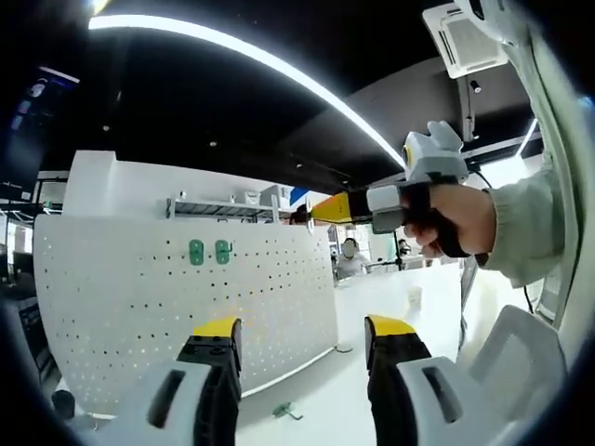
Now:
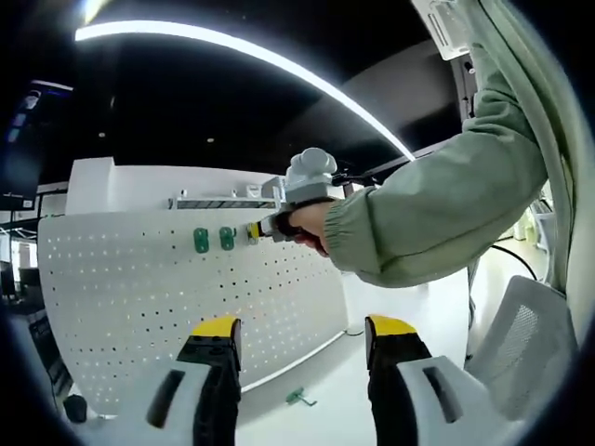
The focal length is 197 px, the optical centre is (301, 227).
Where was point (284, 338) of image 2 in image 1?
[273, 352]
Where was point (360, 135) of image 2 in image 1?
[360, 148]
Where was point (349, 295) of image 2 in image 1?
[340, 313]
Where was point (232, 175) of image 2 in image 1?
[232, 180]
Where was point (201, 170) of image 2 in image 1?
[201, 173]
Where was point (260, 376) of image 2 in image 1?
[249, 387]
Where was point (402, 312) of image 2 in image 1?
hidden
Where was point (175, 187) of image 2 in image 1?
[174, 187]
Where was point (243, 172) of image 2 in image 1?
[242, 178]
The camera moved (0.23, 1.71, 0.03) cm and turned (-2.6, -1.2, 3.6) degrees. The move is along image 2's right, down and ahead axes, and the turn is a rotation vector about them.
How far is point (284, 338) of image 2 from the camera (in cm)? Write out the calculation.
Same point in image 1: (273, 352)
Lens distortion: too large to triangulate
Depth ≈ 38.2 cm
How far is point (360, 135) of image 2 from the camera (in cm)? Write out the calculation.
Same point in image 1: (360, 148)
Lens distortion: too large to triangulate
Depth ≈ 333.8 cm
